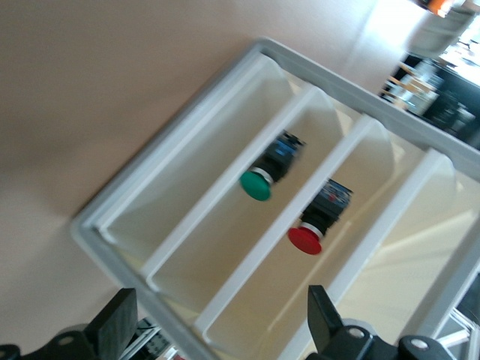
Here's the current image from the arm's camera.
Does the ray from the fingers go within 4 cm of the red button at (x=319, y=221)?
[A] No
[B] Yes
[A]
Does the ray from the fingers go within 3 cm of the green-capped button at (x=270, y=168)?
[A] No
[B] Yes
[A]
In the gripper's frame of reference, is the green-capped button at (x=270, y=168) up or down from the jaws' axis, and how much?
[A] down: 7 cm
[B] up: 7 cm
[B]
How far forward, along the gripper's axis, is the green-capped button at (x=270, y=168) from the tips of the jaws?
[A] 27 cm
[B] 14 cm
[B]
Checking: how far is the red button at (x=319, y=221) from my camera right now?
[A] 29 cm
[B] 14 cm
[A]
